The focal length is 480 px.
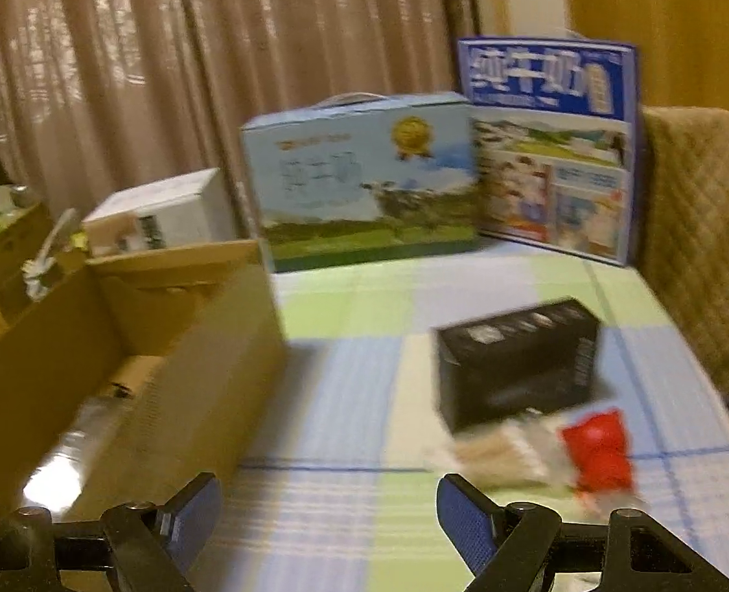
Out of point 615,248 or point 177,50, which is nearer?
point 615,248

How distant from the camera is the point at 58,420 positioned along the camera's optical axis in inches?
15.58

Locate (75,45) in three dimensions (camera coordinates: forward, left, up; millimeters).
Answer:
(1305, 968, 923)

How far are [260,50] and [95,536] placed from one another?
5.076 ft

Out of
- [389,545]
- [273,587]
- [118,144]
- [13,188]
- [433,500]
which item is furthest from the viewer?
[118,144]

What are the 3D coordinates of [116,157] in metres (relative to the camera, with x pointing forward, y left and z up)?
(1.543, 0.879, 0.531)

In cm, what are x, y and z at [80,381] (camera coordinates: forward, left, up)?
(43.3, 29.4, -8.1)

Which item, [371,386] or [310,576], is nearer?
[310,576]

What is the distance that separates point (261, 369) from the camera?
405 mm

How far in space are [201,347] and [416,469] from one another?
176 mm

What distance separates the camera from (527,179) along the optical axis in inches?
23.05

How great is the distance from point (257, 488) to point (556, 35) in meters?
0.711

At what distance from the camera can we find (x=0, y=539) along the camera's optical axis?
0.059m

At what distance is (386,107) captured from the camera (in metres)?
0.543

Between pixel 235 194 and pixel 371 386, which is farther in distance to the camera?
pixel 235 194

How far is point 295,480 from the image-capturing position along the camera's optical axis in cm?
33.7

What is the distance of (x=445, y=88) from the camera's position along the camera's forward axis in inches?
51.87

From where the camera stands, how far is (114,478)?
0.675 ft

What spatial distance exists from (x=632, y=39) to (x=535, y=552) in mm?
721

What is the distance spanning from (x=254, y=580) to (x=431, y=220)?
465 millimetres

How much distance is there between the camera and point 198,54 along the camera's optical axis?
1.318 metres

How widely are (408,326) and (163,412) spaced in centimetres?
29.5

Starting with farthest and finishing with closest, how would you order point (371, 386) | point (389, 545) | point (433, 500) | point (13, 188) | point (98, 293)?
1. point (13, 188)
2. point (98, 293)
3. point (371, 386)
4. point (433, 500)
5. point (389, 545)
